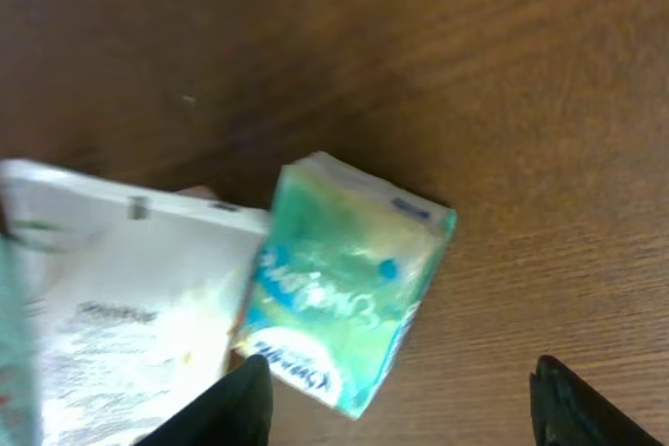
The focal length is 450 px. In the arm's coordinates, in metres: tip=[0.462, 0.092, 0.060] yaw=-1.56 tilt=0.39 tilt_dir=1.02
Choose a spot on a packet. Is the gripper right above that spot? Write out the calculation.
Packet: at (352, 252)
Where the gripper would land: (458, 277)
Gap right in the image ≈ -0.024 m
Gap up in the image ≈ 0.017 m
Image right, in the arm's axes = (cos(yaw), sin(yaw)) = (cos(-1.56), sin(-1.56)) = (0.011, -1.000)
Image up, in the arm's axes = (-sin(yaw), cos(yaw)) = (1.000, 0.011)
Move = gap right × image right + gap up × image up = -0.024 × (0.011, -1.000) + 0.017 × (1.000, 0.011) = (0.017, 0.024) m
Target = tip + move = (0.462, 0.092) + (0.017, 0.024) = (0.479, 0.116) m
Distance to move = √(0.017² + 0.024²) = 0.029 m
Lined up (within 0.02 m)? 0.029 ≥ 0.02, so no
